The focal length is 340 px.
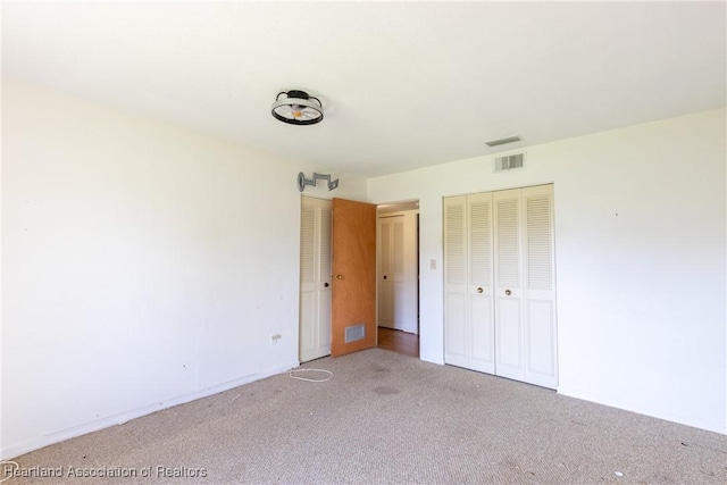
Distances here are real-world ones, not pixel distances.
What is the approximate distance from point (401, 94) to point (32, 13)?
6.70 ft

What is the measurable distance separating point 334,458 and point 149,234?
228 centimetres

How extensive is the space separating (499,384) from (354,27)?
345 cm

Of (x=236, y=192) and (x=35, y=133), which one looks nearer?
(x=35, y=133)

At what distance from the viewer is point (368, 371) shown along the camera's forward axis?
3.86 meters

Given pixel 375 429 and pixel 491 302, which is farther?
pixel 491 302

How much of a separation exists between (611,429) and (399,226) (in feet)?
14.0

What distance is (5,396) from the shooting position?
219 cm

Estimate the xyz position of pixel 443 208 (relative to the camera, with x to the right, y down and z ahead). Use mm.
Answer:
(1010, -430, 4266)

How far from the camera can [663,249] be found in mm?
2797

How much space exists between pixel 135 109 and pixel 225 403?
102 inches

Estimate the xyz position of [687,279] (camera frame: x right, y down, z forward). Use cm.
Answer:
(259, 30, 270)

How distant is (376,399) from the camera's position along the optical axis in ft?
10.2

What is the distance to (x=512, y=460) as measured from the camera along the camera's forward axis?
7.20 feet

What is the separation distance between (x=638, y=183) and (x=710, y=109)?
0.68 metres

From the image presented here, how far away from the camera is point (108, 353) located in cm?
261

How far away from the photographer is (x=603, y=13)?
1.63 meters

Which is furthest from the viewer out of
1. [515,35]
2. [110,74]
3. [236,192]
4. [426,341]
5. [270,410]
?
[426,341]

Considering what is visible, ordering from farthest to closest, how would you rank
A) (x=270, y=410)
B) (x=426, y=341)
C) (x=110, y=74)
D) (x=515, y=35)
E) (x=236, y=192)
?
(x=426, y=341)
(x=236, y=192)
(x=270, y=410)
(x=110, y=74)
(x=515, y=35)

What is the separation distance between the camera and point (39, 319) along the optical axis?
91.4 inches

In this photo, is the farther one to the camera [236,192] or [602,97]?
[236,192]

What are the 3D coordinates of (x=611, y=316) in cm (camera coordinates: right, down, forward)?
(222, 66, 302)

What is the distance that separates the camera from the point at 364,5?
157 centimetres
